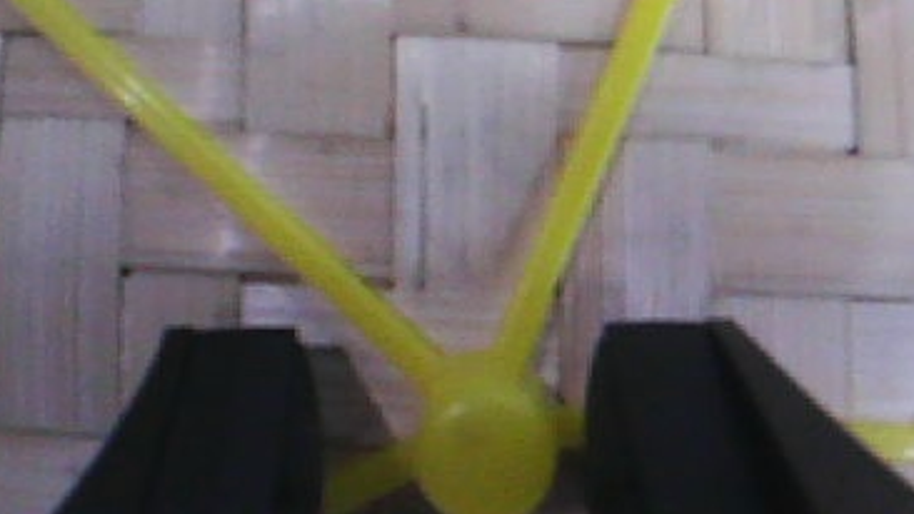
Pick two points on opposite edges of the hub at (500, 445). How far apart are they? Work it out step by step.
True size ≈ 1.3 cm
Edges: (426, 424), (556, 462)
Size in the image = sqrt((556 - 426)^2 + (462 - 424)^2) = 135 px
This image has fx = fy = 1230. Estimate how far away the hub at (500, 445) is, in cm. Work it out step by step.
Distance from the camera = focal length * true size / size in the image = 1230 * 1.3 / 135 = 11.8 cm
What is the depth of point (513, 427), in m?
0.114
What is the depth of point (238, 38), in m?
0.133
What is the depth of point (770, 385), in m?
0.099
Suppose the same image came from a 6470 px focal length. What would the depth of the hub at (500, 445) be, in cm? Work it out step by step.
Distance from the camera = focal length * true size / size in the image = 6470 * 1.3 / 135 = 62.3 cm
